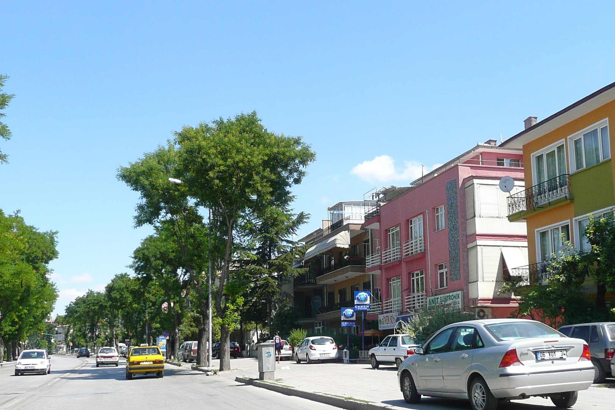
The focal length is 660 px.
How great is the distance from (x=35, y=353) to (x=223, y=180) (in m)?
20.9

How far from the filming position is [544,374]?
393 inches

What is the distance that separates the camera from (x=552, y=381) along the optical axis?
10.0 m

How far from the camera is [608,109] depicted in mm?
24410

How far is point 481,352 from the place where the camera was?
10587 millimetres

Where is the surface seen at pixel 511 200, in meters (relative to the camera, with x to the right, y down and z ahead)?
(9.62, -0.24, 30.40)

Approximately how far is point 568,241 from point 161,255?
29.5m

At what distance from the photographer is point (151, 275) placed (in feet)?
162

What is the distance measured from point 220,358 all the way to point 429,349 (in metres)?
23.8

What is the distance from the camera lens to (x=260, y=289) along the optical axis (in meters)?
56.0

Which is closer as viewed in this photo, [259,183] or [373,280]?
[259,183]

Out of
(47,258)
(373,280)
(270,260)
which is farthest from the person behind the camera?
(47,258)

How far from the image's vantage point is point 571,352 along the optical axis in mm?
10314

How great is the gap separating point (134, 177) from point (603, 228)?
25442mm

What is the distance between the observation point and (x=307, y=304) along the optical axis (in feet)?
214

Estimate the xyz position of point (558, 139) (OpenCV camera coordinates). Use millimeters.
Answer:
(10627, -2773, 27312)

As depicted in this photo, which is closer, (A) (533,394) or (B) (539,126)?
(A) (533,394)

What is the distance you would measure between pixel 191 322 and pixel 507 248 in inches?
1644

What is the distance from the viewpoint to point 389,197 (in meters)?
52.4

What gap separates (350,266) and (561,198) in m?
24.5

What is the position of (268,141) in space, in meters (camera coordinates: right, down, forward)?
(-1.93, -3.17, 33.41)

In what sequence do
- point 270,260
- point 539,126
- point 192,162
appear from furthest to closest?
1. point 270,260
2. point 192,162
3. point 539,126

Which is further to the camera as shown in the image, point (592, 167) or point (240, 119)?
point (240, 119)
